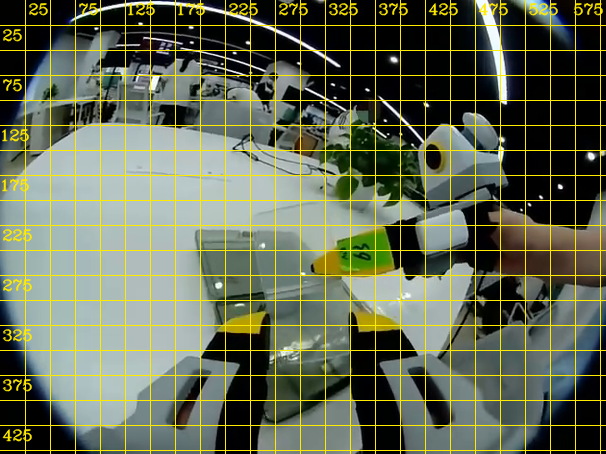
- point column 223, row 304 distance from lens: 15.8 centimeters
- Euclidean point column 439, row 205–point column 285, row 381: 21.9 centimeters
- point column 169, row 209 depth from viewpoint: 28.3 centimeters
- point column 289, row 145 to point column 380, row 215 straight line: 243.1 centimeters
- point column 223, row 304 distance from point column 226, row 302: 0.4 centimeters
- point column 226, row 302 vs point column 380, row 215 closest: point column 226, row 302
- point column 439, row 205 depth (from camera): 15.2 centimeters
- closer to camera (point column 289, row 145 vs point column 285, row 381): point column 285, row 381
